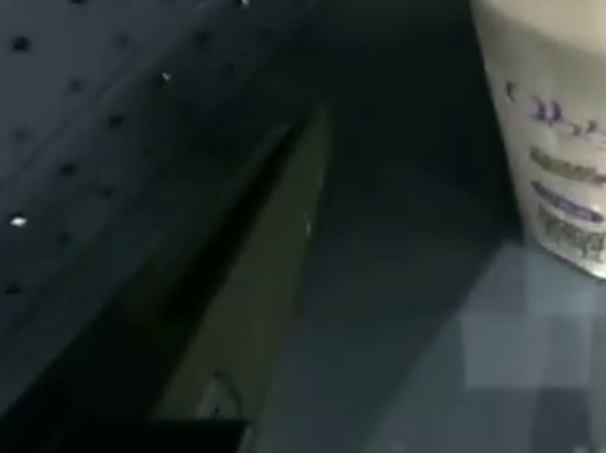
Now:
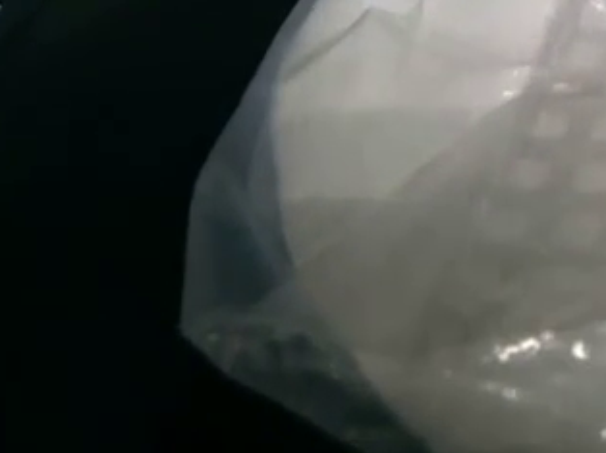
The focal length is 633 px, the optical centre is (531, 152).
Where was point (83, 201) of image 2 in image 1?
[411, 109]
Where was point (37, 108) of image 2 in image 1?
[380, 32]
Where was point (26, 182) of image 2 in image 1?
[369, 87]
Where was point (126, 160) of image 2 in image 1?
[443, 83]
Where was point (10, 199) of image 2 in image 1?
[358, 98]
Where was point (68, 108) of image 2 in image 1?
[402, 35]
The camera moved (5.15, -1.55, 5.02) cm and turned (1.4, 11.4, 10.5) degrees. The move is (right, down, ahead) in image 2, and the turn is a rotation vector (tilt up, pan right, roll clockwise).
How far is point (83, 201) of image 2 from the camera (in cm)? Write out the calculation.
In image 1: (411, 109)
Lens distortion: small
Corrected for the turn = (411, 109) rotated by (-1.4, -11.4, -10.5) degrees = (270, 158)
Disparity in x = 270 − 83 = 187 px
Pixels from centre = 270 − 531 = -261 px
Depth = (focal length × move right − pixels from centre × move ahead) ÷ disparity = (633 × 5.15 − (-261) × 5.02) ÷ 187 = (3259.95 − (-1310.22)) ÷ 187 = 4570.17 ÷ 187 = 24.4 cm
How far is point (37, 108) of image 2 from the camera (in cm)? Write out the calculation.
In image 1: (380, 32)
Lens distortion: too large to triangulate
Estimated depth ≈ 25.5 cm
